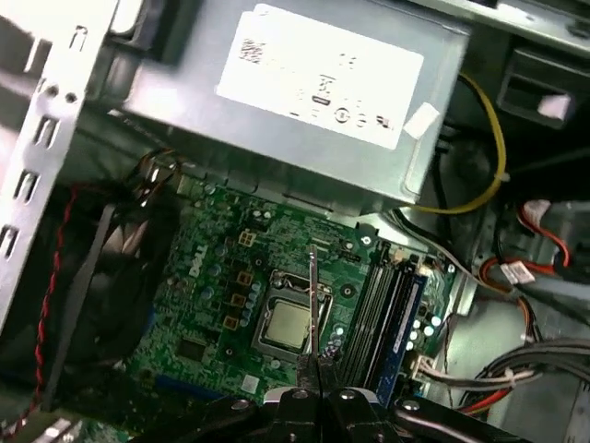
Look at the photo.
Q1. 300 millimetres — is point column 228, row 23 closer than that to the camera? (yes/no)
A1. yes

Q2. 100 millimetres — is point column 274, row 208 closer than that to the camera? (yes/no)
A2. no

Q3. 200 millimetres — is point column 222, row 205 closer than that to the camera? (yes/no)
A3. no

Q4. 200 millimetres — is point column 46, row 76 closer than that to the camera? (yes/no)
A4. yes

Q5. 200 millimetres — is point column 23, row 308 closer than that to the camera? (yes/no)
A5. yes

